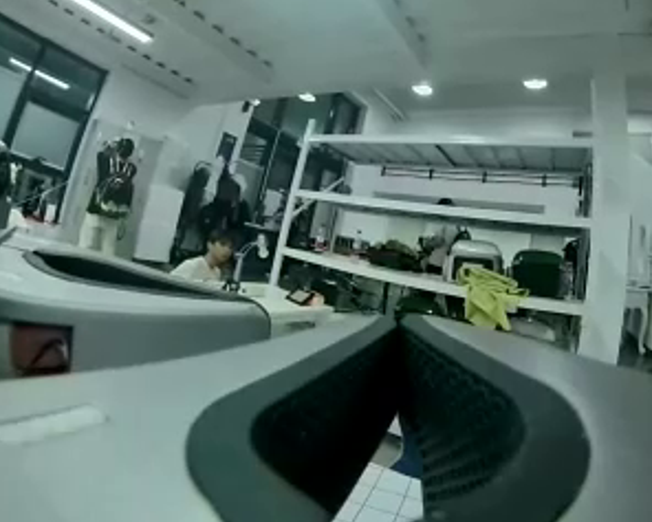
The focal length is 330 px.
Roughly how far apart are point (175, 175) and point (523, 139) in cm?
466.0

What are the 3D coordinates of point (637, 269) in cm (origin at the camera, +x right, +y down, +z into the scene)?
(344.9, 36.0, 286.7)

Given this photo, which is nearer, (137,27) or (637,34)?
(637,34)

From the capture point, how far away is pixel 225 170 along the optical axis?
518.0cm

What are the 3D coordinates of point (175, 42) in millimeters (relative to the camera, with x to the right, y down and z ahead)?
(-1860, -2316, 3224)

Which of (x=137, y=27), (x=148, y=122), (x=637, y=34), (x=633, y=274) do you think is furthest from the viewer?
(x=148, y=122)

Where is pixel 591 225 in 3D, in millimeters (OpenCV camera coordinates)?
(1268, -95, 1307)

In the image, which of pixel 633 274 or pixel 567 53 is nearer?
pixel 567 53

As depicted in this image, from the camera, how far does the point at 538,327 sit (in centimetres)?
161.7

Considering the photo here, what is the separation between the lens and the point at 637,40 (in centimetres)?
126.7

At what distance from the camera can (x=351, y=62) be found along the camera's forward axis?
9.075 feet

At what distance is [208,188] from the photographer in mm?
5000

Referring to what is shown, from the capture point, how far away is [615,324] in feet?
4.851

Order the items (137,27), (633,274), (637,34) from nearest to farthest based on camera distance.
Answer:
(637,34) < (137,27) < (633,274)

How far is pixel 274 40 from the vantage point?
276.8cm

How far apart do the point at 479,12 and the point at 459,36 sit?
0.338 meters

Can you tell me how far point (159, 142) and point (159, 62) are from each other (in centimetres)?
107.1

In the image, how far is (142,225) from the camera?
14.207 feet

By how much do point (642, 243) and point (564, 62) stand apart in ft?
8.569

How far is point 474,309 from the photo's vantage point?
157.1 centimetres

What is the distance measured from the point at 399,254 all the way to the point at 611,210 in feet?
4.440

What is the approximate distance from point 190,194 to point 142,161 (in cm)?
87.9

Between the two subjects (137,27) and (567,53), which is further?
(137,27)
